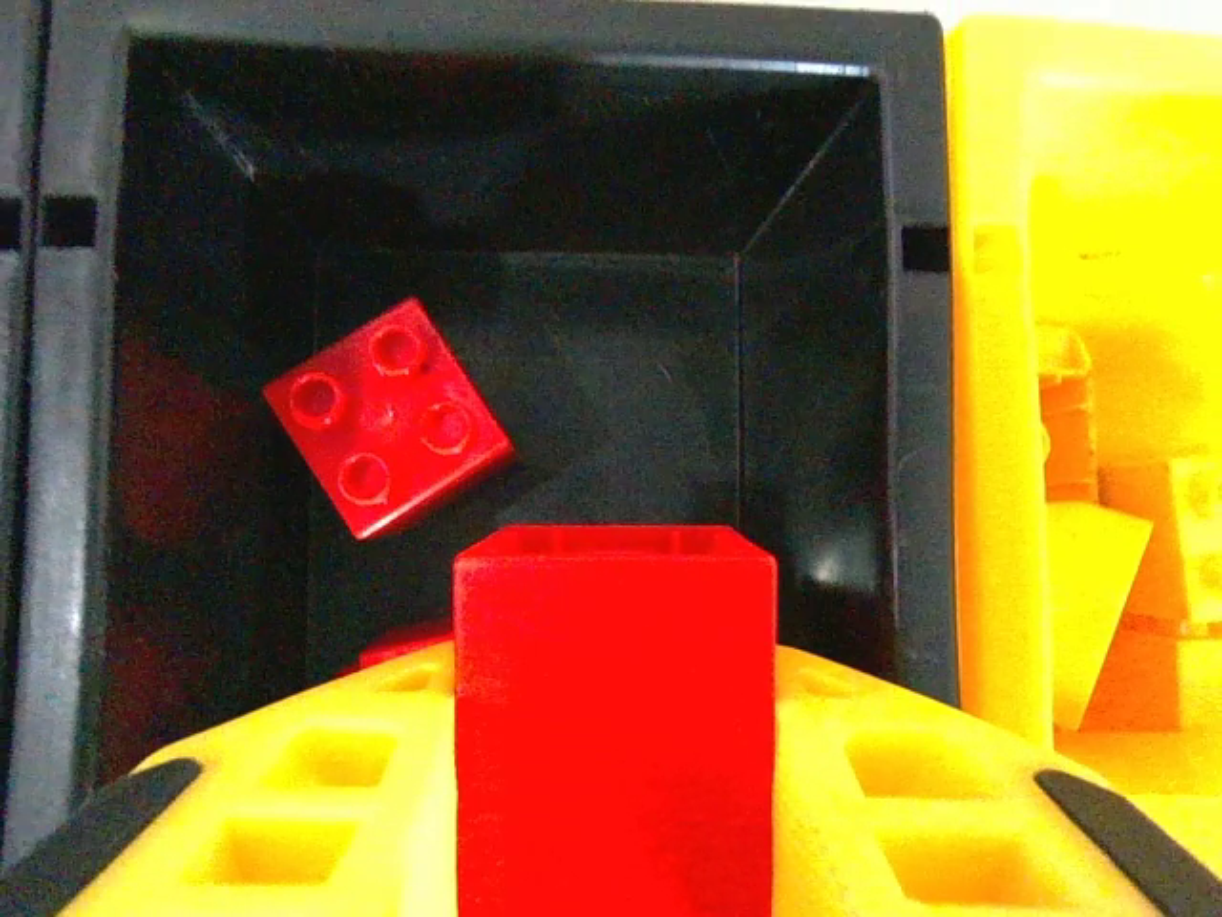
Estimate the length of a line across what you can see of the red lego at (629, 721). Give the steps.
True span: about 3.0 cm
Edges: (457, 721), (774, 721)
Apparent span = 774 - 457 = 317 px
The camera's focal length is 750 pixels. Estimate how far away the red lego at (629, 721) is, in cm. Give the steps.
Distance from the camera = focal length * true span / apparent span = 750 * 3.0 / 317 = 7.1 cm
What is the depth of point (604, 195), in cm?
14.2
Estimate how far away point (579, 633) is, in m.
0.068
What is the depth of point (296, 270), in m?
0.154
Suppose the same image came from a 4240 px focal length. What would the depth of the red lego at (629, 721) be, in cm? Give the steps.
Distance from the camera = focal length * true span / apparent span = 4240 * 3.0 / 317 = 40.1 cm
